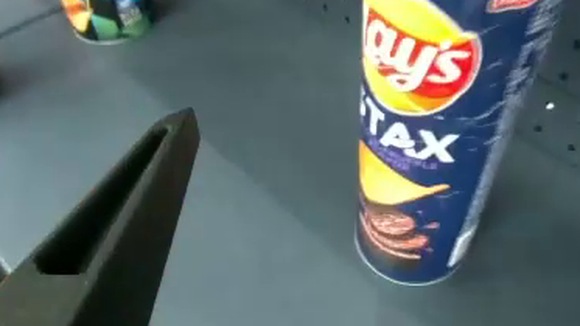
deeper object, the spot at pixel (237, 120) vs the spot at pixel (187, 227):
the spot at pixel (237, 120)
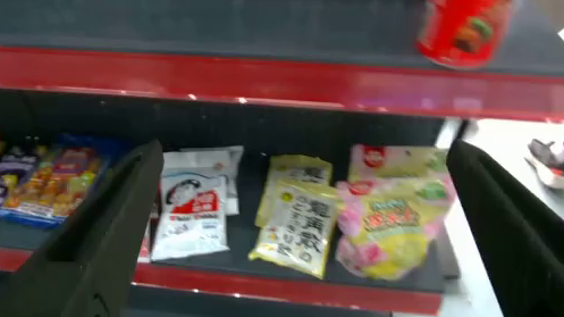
deeper object, the spot at pixel (236, 303) vs the spot at pixel (308, 202):
the spot at pixel (236, 303)
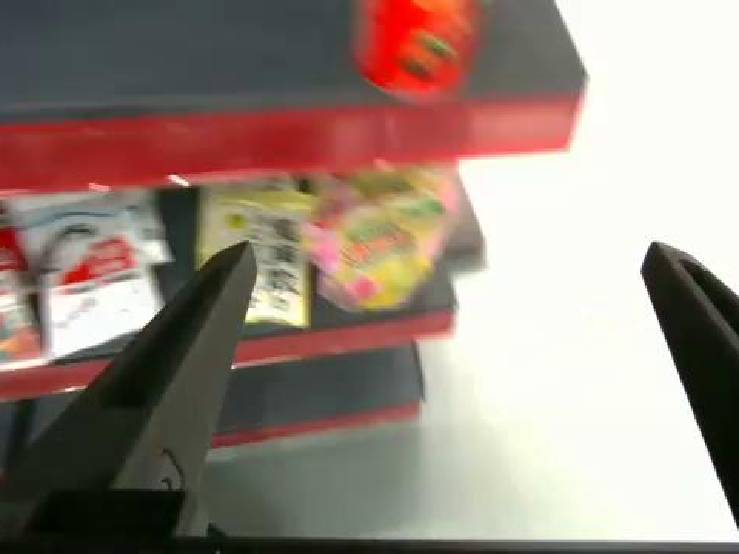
deeper object, the spot at pixel (167, 222) vs the spot at pixel (277, 162):
the spot at pixel (167, 222)
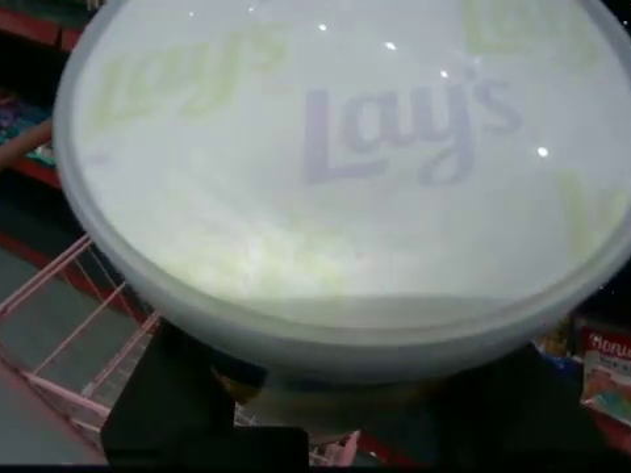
deeper object, the spot at pixel (72, 301) vs the spot at pixel (576, 361):
the spot at pixel (72, 301)
